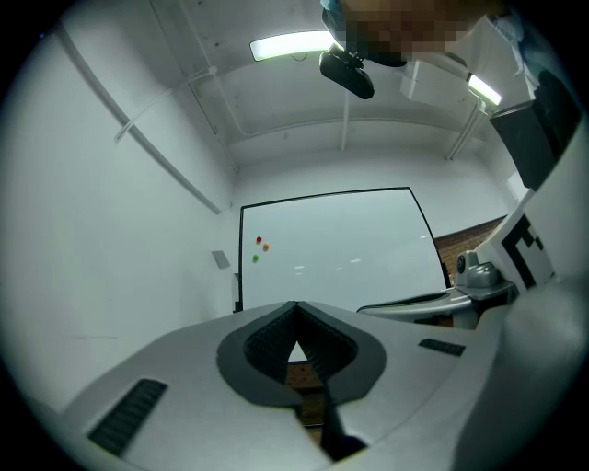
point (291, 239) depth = 0.73 m.
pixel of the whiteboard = (350, 247)
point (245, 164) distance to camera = 2.00 m.
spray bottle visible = No.
